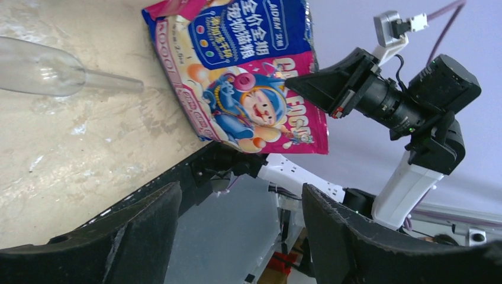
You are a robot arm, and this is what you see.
Is the translucent scoop left or right of the gripper, and by how much? -> left by 276 millimetres
If the hand keeps moving straight where it points, how far until the fingertips are level with the translucent scoop? -> 216 millimetres
